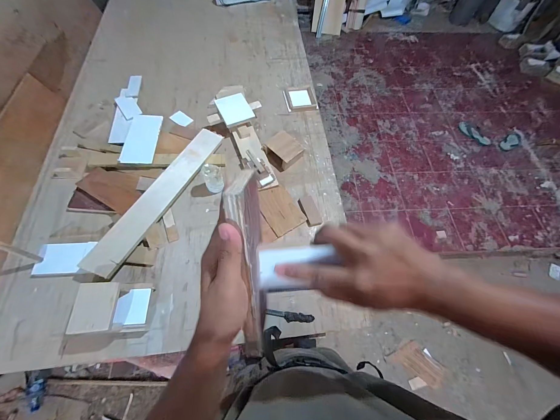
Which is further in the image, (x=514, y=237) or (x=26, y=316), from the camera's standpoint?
(x=514, y=237)

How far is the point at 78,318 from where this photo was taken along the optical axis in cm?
62.5

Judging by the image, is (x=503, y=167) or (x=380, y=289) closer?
(x=380, y=289)

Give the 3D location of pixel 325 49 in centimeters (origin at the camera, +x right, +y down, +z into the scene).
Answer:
(46.3, -162.8, 240.8)

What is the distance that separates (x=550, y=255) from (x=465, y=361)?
3.029 feet

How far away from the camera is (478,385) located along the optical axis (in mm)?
1260

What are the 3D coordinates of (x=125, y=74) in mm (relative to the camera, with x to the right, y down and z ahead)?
(-740, -652, 1138)

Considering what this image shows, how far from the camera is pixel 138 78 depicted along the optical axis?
1.128 metres

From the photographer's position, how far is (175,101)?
3.599 feet

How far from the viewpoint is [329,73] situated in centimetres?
224.4

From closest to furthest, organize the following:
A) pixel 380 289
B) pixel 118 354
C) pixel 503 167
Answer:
pixel 380 289
pixel 118 354
pixel 503 167

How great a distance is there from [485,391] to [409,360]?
37.9 centimetres

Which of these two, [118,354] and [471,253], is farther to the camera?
[471,253]

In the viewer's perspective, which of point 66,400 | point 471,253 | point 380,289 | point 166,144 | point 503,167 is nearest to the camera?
point 380,289

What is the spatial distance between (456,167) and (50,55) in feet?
9.578

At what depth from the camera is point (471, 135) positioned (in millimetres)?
1948

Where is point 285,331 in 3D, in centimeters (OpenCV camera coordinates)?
(1.6, 37.0, 72.7)

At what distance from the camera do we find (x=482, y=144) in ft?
6.244

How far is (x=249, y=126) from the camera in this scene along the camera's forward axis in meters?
1.032

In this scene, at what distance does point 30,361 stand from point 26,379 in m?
0.934

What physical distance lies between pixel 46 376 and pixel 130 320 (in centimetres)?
108.1

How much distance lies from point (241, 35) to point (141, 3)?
0.676m

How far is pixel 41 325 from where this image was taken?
0.691 metres
